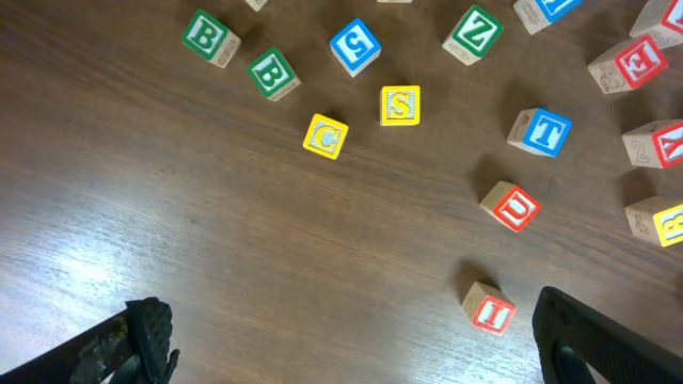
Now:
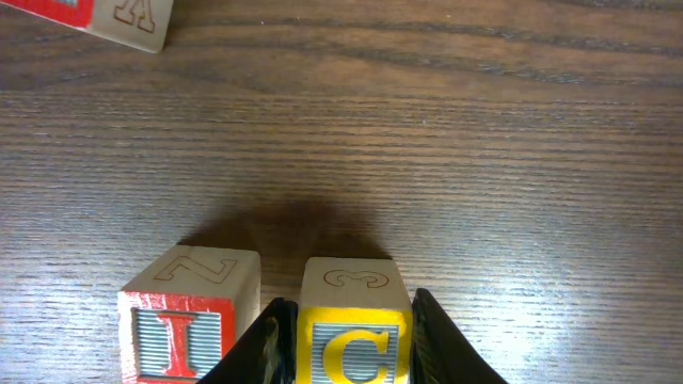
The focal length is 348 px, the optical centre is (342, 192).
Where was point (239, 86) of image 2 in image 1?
[522, 241]
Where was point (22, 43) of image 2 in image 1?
[463, 206]
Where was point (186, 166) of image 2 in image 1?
[493, 258]
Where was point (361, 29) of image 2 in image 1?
[566, 238]
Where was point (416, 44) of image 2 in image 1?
[580, 248]
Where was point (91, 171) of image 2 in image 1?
[461, 249]
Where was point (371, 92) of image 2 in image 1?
[561, 257]
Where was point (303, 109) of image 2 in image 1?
[538, 254]
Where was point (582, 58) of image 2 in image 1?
[628, 269]
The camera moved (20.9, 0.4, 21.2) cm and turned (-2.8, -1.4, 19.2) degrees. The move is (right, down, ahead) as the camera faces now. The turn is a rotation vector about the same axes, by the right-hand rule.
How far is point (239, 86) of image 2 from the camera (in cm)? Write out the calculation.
In image 1: (522, 241)
Lens distortion: small
Corrected for the turn = (522, 241) rotated by (2.8, 1.4, -19.2) degrees = (536, 161)
Parallax in x = 536 − 239 = 297 px
Pixels from centre = 536 − 342 = 194 px
Depth = (focal length × move right − pixels from centre × move ahead) ÷ parallax = (348 × 20.9 − 194 × 21.2) ÷ 297 = (7273.2 − 4112.8) ÷ 297 = 3160.4 ÷ 297 = 10.6 cm
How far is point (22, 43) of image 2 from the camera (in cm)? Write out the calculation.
In image 1: (463, 206)
Lens distortion: small
Corrected for the turn = (463, 206) rotated by (2.8, 1.4, -19.2) degrees = (468, 147)
Parallax in x = 468 − 22 = 446 px
Pixels from centre = 468 − 342 = 126 px
Depth = (focal length × move right − pixels from centre × move ahead) ÷ parallax = (348 × 20.9 − 126 × 21.2) ÷ 446 = (7273.2 − 2671.2) ÷ 446 = 4602 ÷ 446 = 10.3 cm
